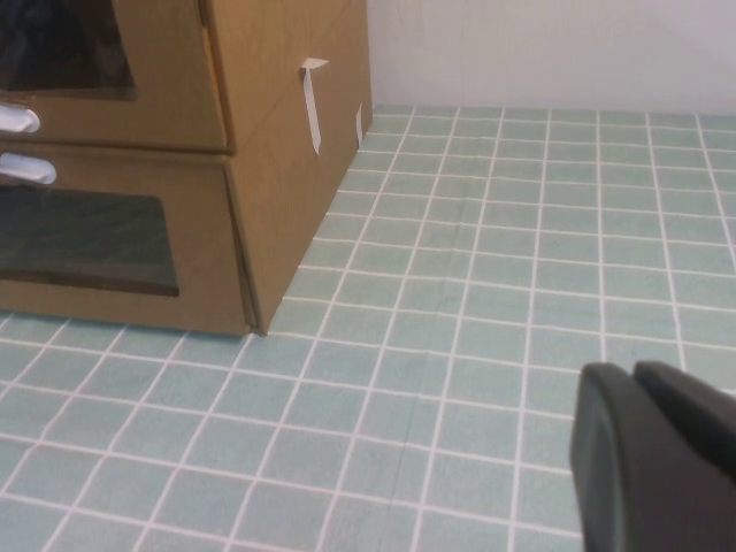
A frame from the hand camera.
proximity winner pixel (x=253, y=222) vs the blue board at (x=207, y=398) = can't see any blue board
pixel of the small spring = not in frame
